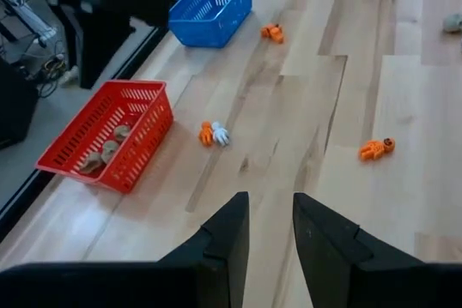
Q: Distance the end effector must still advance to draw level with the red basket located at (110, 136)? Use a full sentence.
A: The along-axis distance from the fingertips to the red basket located at (110, 136) works out to 0.291 m.
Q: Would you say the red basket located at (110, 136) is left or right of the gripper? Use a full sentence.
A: To line up with the red basket located at (110, 136), the gripper must shift left.
